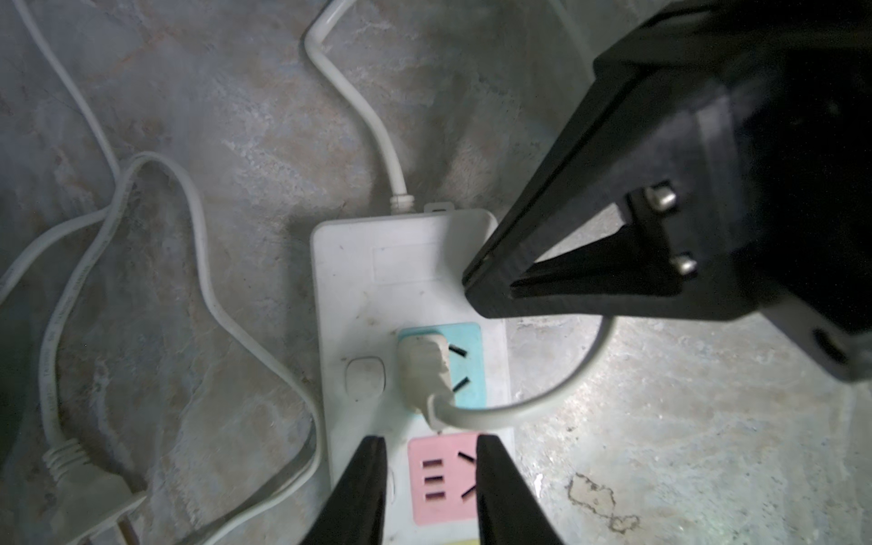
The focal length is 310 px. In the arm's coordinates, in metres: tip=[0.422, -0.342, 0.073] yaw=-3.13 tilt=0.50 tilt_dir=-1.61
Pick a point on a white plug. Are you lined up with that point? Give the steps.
White plug: pixel (422, 373)
Spot straight below the gripper: (430, 411)
Gap right in the image: about -0.003 m
Gap up in the image: about 0.018 m
Image right, in the arm's axes = (cos(yaw), sin(yaw)) = (cos(-3.13), sin(-3.13)) = (-1.000, -0.012)
Image up, in the arm's axes = (-sin(yaw), cos(yaw)) = (0.012, -1.000)
Move = gap right * image right + gap up * image up = -0.003 * (-1.000, -0.012) + 0.018 * (0.012, -1.000) = (0.003, -0.018) m
Target = tip + move = (0.422, -0.342) + (0.003, -0.018) = (0.425, -0.360) m
Distance to move = sqrt(0.003^2 + (-0.018)^2) = 0.018 m
Lined up (within 0.02 m)? 0.018 < 0.02, so yes
